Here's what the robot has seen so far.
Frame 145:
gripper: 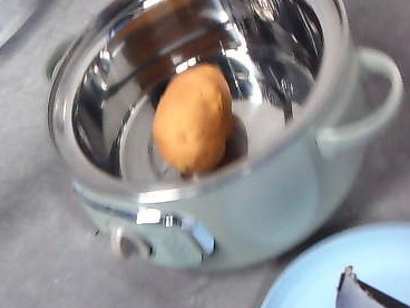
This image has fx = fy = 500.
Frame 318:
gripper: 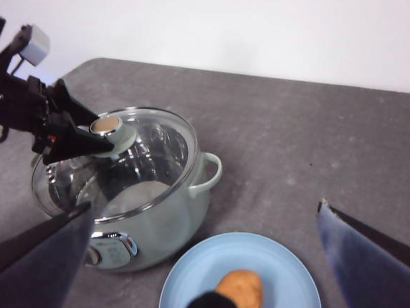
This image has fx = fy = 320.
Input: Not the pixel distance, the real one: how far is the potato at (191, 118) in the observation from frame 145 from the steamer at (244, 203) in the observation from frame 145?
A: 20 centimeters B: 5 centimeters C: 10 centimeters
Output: C
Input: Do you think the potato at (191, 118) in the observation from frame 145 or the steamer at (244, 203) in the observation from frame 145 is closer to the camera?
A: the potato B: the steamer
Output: B
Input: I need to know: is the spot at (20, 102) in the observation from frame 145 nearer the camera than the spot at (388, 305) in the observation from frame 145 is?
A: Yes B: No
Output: B
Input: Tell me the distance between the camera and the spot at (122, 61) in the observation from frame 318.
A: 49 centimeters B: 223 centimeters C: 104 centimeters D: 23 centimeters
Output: C
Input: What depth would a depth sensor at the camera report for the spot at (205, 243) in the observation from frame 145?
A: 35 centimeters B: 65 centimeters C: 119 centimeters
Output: A
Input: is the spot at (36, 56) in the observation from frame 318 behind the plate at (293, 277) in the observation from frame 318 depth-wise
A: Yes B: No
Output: B
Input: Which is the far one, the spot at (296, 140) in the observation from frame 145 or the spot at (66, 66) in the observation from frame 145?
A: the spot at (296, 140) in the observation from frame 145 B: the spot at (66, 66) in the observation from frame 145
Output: B
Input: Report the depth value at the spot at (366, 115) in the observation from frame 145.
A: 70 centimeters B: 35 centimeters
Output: B
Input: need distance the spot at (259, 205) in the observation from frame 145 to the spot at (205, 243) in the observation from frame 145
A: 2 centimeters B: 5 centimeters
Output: B
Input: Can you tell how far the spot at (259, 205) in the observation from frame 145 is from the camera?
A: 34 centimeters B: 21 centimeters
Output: A
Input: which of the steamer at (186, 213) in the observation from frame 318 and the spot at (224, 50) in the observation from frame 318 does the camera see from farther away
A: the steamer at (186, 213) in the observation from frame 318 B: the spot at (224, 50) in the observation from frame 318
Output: B
